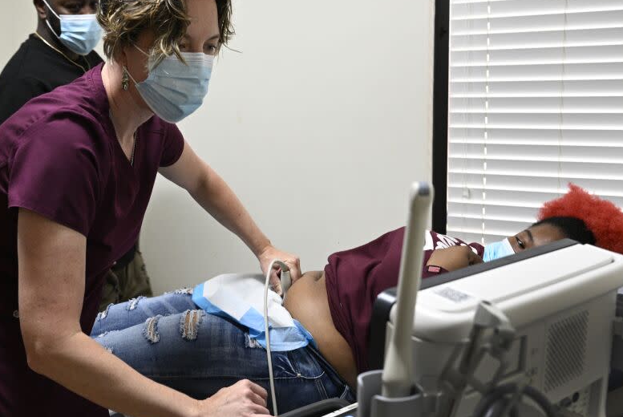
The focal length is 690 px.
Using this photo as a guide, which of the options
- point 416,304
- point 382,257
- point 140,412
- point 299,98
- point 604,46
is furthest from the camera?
point 299,98

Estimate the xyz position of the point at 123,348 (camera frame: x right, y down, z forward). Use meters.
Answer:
(-0.43, 0.32, 1.55)

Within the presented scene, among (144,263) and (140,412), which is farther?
(144,263)

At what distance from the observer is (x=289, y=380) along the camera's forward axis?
1496mm

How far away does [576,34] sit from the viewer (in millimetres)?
2071

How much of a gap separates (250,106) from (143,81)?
4.39 feet

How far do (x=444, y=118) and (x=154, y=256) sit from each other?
1352 millimetres

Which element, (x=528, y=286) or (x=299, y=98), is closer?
(x=528, y=286)

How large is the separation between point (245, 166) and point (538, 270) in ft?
5.96

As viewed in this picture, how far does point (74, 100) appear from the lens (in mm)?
1228

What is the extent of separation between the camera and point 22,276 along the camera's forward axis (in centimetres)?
109

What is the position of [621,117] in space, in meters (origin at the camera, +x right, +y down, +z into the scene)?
(0.93, -0.27, 2.06)

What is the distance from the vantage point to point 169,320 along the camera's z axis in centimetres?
161

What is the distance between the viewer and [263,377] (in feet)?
4.98

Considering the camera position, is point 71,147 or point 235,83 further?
point 235,83

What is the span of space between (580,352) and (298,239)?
1.66 metres

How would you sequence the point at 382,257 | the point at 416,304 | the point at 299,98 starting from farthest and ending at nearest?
the point at 299,98 → the point at 382,257 → the point at 416,304

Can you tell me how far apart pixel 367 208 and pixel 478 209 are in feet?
1.23

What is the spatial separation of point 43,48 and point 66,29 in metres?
0.10

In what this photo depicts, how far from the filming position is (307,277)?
5.70 ft

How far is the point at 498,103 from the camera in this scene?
219 cm

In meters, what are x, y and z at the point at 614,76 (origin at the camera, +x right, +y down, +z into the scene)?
(0.90, -0.39, 2.05)

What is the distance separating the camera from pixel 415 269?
0.68 meters
